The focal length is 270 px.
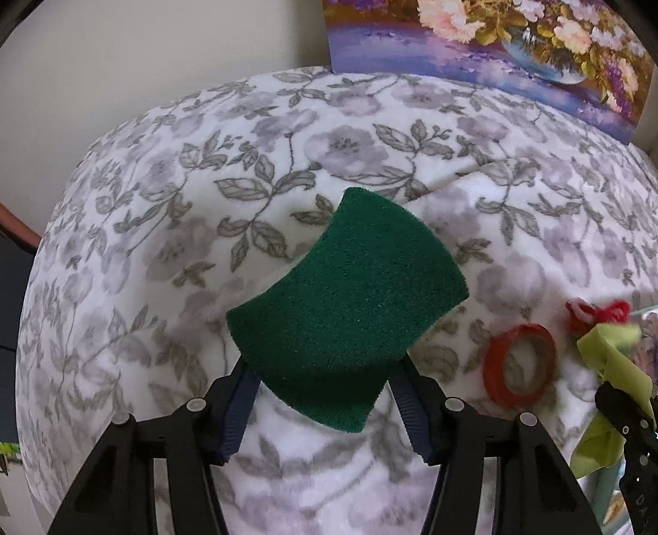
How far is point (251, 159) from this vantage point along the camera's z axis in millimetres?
233

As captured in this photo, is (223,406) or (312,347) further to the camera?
(312,347)

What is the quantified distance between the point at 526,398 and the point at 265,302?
16.5 cm

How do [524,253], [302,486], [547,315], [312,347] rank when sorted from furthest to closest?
[524,253]
[547,315]
[302,486]
[312,347]

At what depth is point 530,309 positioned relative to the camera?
0.153 meters

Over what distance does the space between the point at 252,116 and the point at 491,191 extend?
258 mm

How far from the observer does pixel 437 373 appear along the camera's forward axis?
0.481ft

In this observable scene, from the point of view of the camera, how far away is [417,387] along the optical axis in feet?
0.274

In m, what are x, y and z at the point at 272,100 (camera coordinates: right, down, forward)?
(-0.066, -0.202, 0.273)

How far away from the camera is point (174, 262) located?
19.8 cm

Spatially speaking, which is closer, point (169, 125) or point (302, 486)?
point (302, 486)

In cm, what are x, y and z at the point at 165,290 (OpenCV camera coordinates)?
(-13.3, 1.7, 18.8)

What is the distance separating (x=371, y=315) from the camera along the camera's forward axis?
10.7 centimetres

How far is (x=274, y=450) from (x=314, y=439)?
0.091 feet

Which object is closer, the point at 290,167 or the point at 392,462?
the point at 392,462

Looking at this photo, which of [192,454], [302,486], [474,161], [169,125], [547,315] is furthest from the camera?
[169,125]

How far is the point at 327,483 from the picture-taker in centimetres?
12.5

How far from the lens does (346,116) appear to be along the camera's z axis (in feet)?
0.803

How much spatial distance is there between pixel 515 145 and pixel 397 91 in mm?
146

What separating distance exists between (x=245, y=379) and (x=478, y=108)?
0.347m

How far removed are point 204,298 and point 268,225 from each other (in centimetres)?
7.3

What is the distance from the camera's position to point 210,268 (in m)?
0.191

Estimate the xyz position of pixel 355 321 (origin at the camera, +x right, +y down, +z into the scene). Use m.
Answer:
(0.011, 0.021, 0.106)
